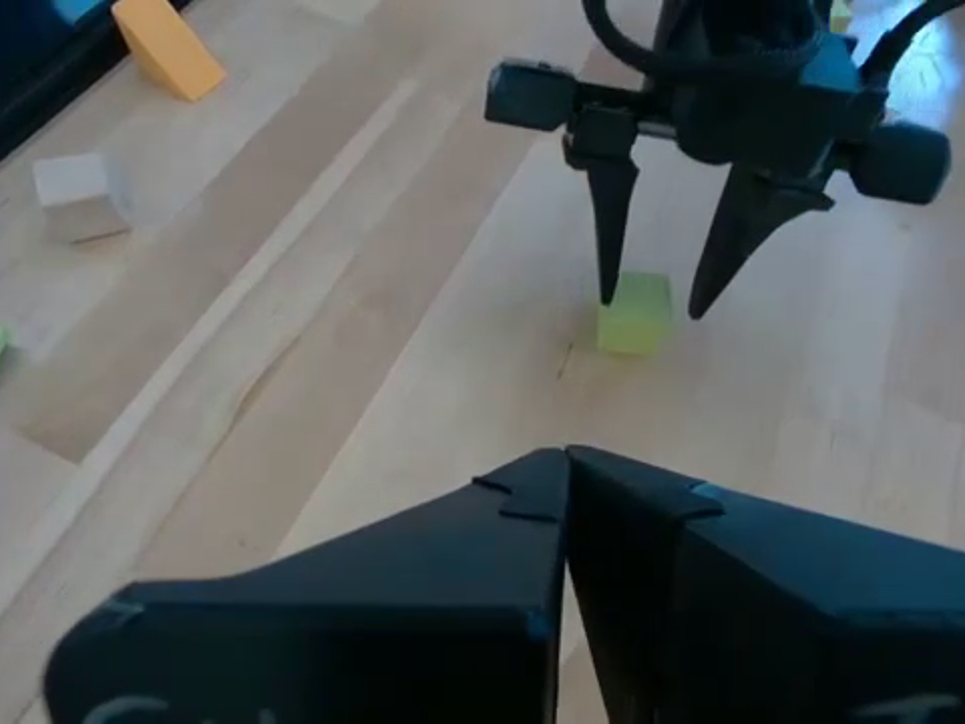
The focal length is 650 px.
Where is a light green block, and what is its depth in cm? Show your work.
Position in the image: (636, 318)
Opposite edges: (635, 272), (635, 354)
Apparent size = 354 - 272 = 82 px
True size ≈ 4.4 cm
Distance = focal length * true size / apparent size = 650 * 4.4 / 82 = 34.9 cm
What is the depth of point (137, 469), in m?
0.286
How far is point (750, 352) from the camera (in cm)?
35.4
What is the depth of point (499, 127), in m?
0.405
